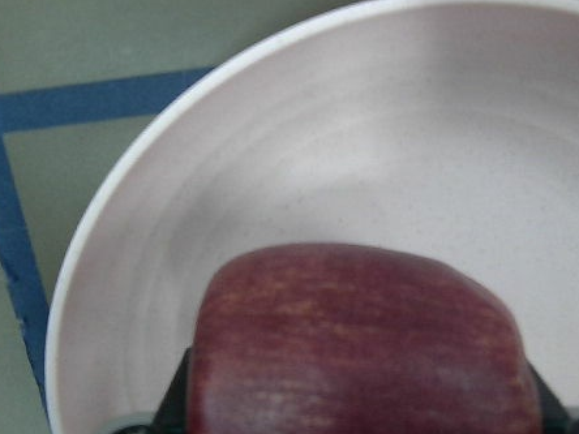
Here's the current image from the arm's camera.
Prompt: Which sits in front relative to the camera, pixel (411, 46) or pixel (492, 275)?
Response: pixel (411, 46)

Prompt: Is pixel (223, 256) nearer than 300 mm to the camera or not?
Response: Yes.

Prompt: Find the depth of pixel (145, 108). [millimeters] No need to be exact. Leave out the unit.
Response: 158

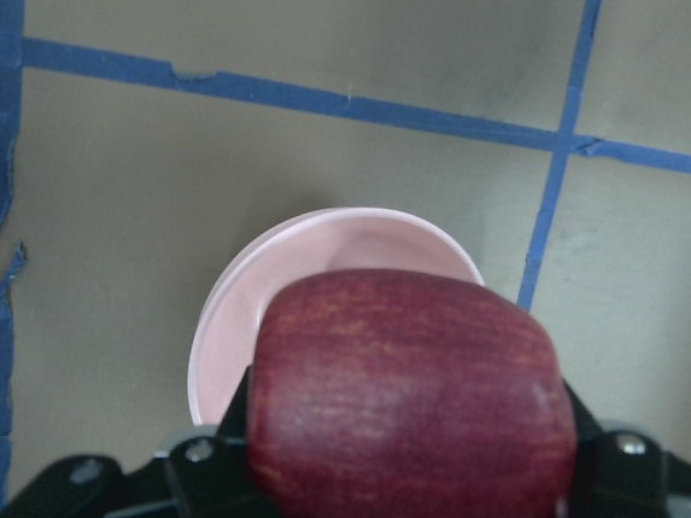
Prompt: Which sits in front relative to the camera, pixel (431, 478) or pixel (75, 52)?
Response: pixel (431, 478)

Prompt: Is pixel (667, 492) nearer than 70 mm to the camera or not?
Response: No.

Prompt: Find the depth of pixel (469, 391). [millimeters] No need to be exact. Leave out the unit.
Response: 109

